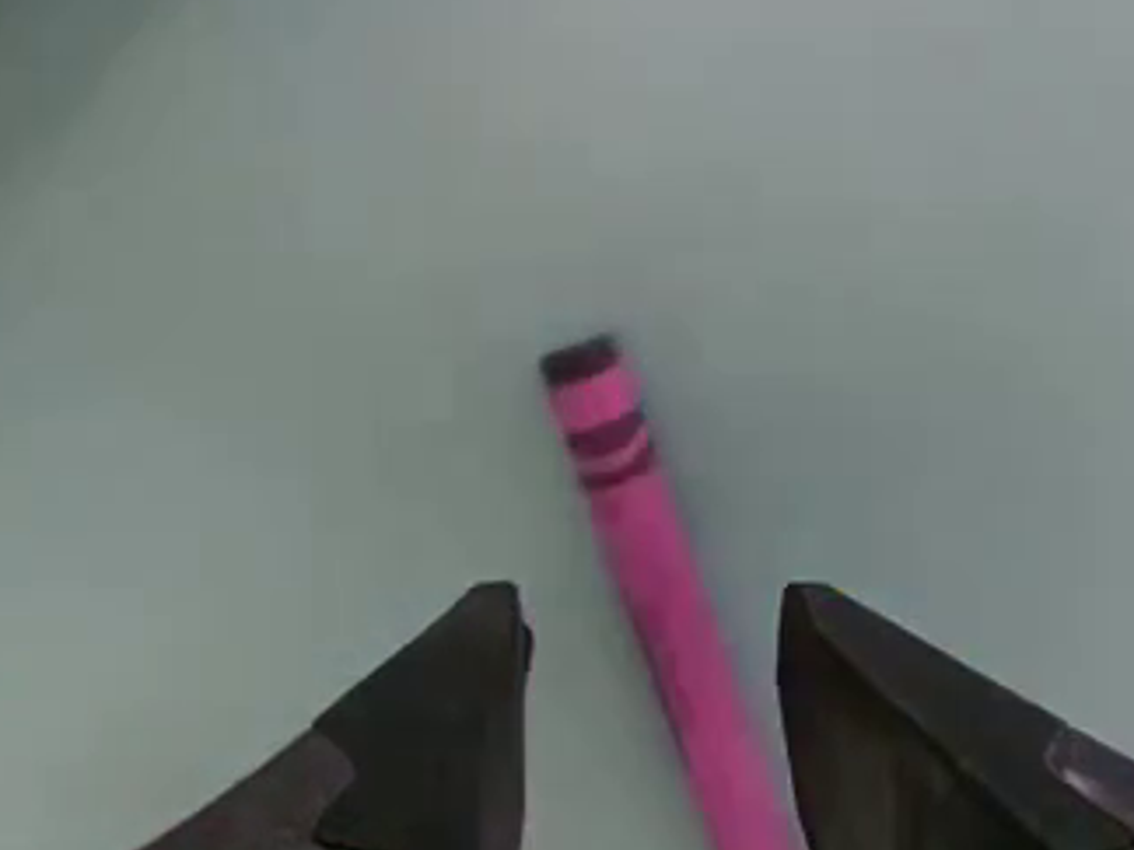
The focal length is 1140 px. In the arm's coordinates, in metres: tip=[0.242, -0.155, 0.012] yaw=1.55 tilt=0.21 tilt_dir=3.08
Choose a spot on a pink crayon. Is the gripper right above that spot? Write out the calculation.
Pink crayon: pixel (673, 645)
Spot straight below the gripper: (651, 642)
Error right in the image ≈ 0.001 m
Error up in the image ≈ 0.002 m
Image right, in the arm's axes = (cos(yaw), sin(yaw)) = (cos(1.55), sin(1.55)) = (0.021, 1.000)
Image up, in the arm's axes = (-sin(yaw), cos(yaw)) = (-1.000, 0.021)
Move = error right × image right + error up × image up = 0.001 × (0.021, 1.000) + 0.002 × (-1.000, 0.021) = (-0.002, 0.001) m
Target = tip + move = (0.242, -0.155) + (-0.002, 0.001) = (0.240, -0.154) m
Length of the move = √((-0.002)² + 0.001²) = 0.002 m
Lined up (within 0.02 m)? 0.002 < 0.02, so yes
